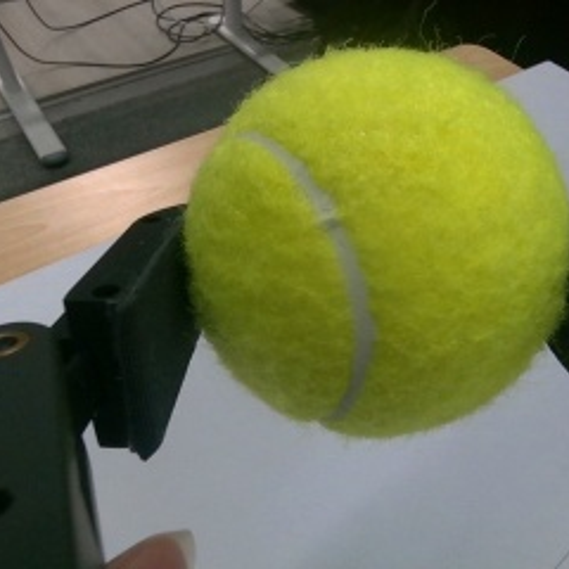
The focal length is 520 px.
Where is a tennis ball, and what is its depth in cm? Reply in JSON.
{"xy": [380, 231], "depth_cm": 7.6}
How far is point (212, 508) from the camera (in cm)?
23.2
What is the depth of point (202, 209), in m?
0.090
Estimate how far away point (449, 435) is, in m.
0.267
